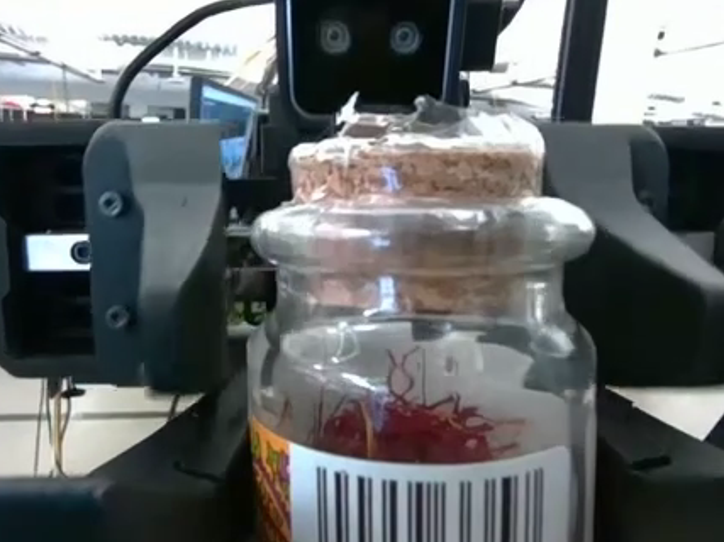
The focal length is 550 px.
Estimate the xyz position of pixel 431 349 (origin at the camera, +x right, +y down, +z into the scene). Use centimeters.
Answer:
(0.7, 0.8, 5.6)

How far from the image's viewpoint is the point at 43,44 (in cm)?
436.9

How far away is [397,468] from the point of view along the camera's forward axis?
2.14 inches

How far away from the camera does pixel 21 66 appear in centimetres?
441.8

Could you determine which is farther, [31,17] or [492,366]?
[31,17]

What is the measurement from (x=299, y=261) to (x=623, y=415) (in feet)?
0.156

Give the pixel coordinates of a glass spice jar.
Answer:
(419, 346)

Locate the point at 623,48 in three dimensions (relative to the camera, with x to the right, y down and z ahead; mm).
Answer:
(1980, -1694, 4214)

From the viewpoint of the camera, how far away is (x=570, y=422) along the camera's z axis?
0.194ft

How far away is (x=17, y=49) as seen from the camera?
4.351 metres

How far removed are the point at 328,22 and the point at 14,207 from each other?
0.306 feet

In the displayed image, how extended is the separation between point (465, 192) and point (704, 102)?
213.80 inches

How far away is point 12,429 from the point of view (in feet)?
8.607

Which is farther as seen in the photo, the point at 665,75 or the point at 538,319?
the point at 665,75

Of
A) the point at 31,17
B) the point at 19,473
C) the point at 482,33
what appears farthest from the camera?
the point at 31,17

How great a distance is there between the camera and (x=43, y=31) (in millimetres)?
4348

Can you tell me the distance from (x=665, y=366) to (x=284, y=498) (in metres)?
0.056

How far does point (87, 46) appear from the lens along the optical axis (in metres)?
4.432
